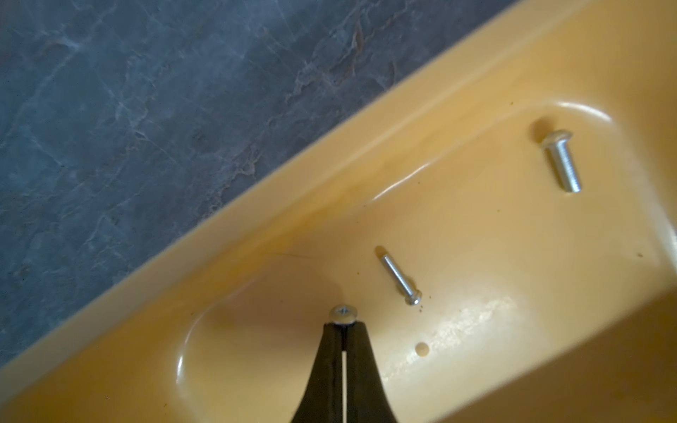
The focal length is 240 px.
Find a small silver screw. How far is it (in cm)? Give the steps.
Position in the image: (555, 140)
Opposite edges: (555, 130), (565, 189)
Size in the image = sqrt((565 - 555)**2 + (189 - 130)**2) = 60 px
True size ~ 2.2 cm
Depth = focal length * true size / size in the image = 240 * 2.2 / 60 = 8.8 cm
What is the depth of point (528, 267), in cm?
9.9
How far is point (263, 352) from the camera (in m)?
0.11
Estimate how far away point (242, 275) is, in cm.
10.4
